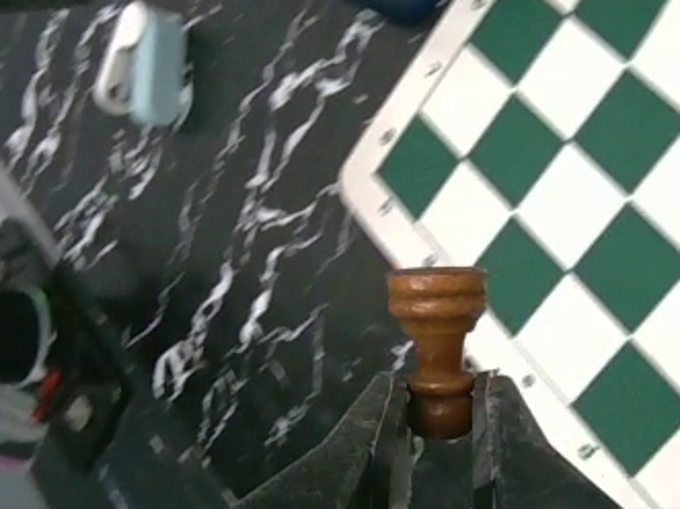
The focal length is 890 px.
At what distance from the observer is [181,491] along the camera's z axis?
500 millimetres

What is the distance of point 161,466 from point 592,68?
1.073 ft

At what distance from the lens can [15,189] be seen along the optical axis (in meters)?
0.677

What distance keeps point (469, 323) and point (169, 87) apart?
0.425 metres

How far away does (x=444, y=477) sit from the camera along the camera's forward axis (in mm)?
373

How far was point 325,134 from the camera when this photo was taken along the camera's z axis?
450mm

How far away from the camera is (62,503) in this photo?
1.928ft

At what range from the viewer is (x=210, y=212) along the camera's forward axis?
0.510 metres

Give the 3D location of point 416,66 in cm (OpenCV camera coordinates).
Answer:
(3.6, -8.6, 41.0)

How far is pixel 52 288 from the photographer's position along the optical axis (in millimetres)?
611

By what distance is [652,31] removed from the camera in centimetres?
32.4

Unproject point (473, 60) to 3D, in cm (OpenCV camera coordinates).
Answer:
(5.9, -8.4, 38.5)

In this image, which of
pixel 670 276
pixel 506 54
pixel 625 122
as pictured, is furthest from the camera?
pixel 506 54

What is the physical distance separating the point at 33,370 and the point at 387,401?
498 millimetres

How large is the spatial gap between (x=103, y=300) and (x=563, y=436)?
338 mm

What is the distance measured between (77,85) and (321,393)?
313 millimetres

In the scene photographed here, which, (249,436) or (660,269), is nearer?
(660,269)

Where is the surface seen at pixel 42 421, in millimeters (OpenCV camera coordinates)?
(-187, 108, 605)

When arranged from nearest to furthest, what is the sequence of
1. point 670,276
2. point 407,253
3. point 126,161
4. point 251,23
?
point 670,276 < point 407,253 < point 251,23 < point 126,161

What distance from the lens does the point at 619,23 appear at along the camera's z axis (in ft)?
1.098

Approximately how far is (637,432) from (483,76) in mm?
164

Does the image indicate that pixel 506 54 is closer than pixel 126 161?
Yes

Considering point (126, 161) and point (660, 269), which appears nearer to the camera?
point (660, 269)
